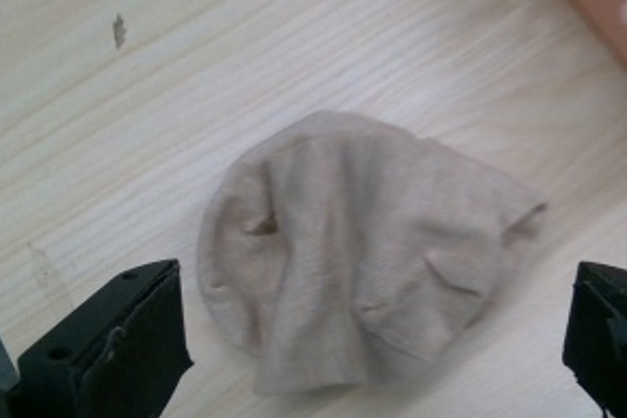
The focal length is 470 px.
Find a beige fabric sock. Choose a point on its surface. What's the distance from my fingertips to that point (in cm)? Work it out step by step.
Where the fingertips would meet: pixel (373, 291), depth ~ 11.4 cm
Beige fabric sock: pixel (366, 232), depth ~ 17.1 cm
Ahead = object depth - fingertip depth = 17.1 - 11.4 = 5.7 cm
Right of the fingertips ~ 0.3 cm
Down from the fingertips ~ -1.7 cm
Distance = sqrt(ahead**2 + right**2 + down**2) = sqrt(5.7**2 + 0.3**2 + (-1.7)**2) = 6.0 cm
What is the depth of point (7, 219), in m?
0.21
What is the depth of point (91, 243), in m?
0.20
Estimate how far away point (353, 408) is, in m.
0.18
